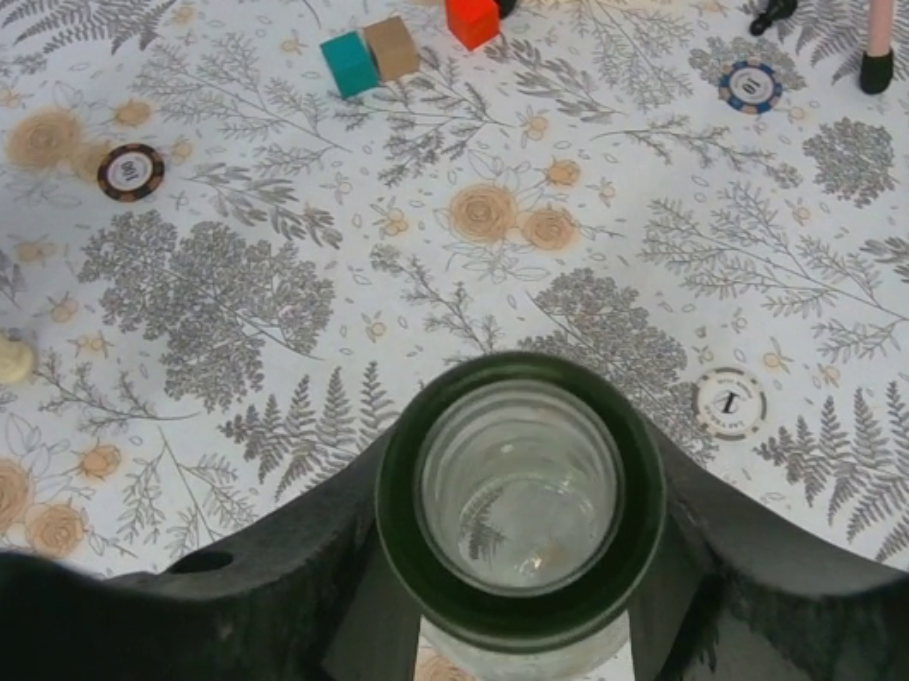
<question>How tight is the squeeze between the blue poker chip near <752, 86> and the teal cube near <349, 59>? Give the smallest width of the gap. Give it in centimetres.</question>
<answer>21.5</answer>
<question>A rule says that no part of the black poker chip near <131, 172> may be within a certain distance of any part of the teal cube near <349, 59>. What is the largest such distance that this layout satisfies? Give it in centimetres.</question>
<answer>11.5</answer>
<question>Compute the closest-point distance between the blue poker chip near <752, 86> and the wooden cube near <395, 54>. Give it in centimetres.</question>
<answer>19.1</answer>
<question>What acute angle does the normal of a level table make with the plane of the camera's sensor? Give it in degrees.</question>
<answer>70</answer>
